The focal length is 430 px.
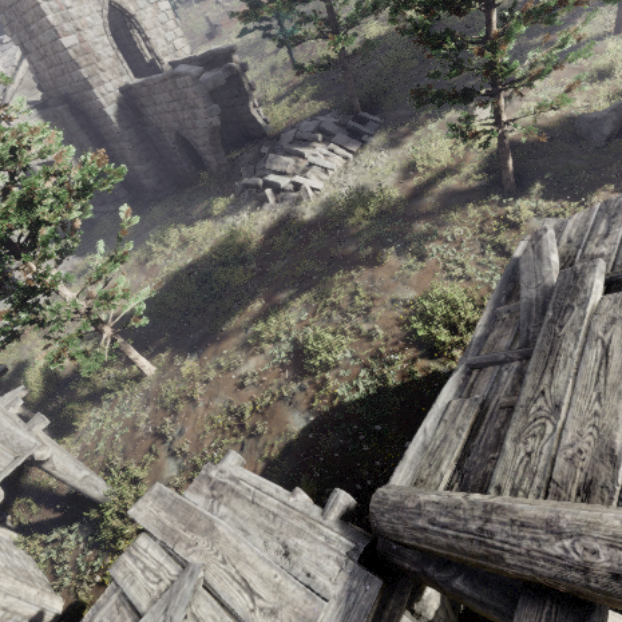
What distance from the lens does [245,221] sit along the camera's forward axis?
57.0 feet

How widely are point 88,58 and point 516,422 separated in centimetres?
2348

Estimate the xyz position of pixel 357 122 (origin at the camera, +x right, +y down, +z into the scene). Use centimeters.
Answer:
(207, -818, 1814)

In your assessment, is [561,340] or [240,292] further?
[240,292]

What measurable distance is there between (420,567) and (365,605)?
513 mm

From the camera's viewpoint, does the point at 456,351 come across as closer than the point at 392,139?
Yes

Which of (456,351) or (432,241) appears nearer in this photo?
(456,351)

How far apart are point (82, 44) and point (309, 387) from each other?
755 inches

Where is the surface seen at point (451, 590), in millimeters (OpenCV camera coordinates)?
(1098, 2158, 3299)

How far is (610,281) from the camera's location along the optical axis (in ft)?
13.0

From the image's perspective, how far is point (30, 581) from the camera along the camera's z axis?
33.4 feet

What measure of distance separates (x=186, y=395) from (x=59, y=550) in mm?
4623

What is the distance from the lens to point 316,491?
8.66m

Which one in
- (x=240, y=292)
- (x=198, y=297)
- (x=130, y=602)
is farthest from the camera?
(x=198, y=297)

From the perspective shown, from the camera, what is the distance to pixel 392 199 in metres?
13.8

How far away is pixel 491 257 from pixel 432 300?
196 cm

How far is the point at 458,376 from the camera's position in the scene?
468cm

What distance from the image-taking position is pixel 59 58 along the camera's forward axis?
19990 millimetres

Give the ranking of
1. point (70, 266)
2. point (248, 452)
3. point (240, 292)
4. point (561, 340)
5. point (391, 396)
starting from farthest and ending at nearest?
point (70, 266)
point (240, 292)
point (248, 452)
point (391, 396)
point (561, 340)

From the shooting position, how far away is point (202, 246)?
58.1ft

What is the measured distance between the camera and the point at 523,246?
19.1 ft

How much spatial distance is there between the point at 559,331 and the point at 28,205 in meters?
10.8

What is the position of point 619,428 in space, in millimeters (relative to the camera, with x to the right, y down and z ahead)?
(2137, 810, 2808)
